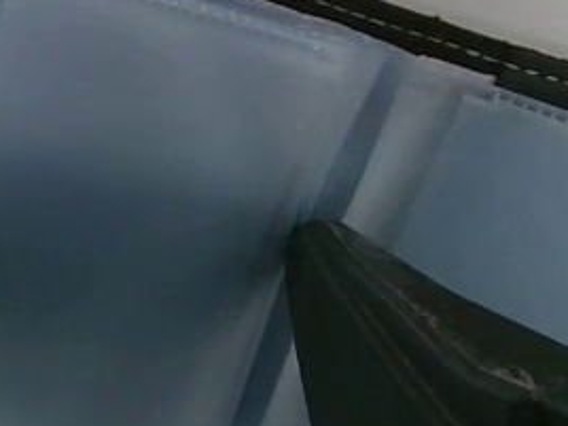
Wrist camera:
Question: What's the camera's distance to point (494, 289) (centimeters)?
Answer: 15.7 cm

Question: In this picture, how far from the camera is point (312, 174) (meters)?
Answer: 0.144 m

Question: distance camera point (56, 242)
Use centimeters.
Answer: 14.3 cm

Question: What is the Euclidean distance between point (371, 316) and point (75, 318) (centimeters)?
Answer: 5.8 cm

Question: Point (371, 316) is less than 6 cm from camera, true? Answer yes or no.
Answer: No

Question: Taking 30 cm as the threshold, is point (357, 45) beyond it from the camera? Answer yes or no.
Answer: No

